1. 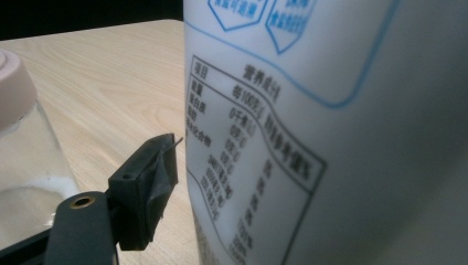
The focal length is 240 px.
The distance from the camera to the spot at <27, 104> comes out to 9.7 centimetres.
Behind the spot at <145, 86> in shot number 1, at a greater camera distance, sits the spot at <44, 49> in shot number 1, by 8.3 centimetres.
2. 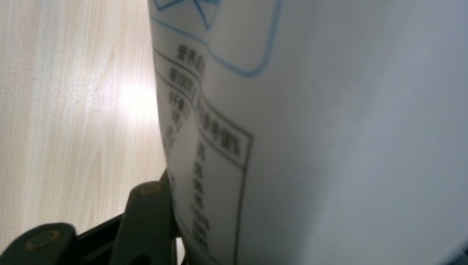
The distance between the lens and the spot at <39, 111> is 14.1 centimetres.
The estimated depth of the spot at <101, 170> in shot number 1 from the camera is 17.9 centimetres.
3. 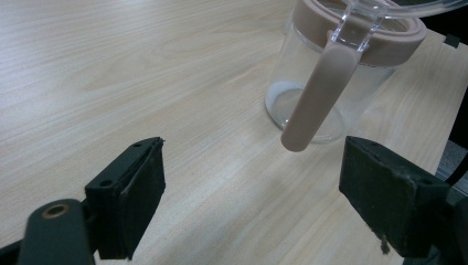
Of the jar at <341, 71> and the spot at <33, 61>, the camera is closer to the jar at <341, 71>.
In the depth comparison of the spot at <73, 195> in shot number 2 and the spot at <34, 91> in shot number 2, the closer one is the spot at <34, 91> in shot number 2.
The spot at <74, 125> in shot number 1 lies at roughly 22.3 centimetres from the camera.
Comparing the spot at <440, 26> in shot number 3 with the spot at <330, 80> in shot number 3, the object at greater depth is the spot at <440, 26> in shot number 3.
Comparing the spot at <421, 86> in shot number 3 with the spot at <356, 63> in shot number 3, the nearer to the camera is the spot at <356, 63> in shot number 3.
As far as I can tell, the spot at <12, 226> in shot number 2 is 13.3 centimetres from the camera.
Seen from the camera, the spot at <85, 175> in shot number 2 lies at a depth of 18.6 centimetres.
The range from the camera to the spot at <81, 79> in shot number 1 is 30.1 centimetres.
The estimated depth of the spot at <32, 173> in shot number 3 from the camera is 14.0 centimetres.
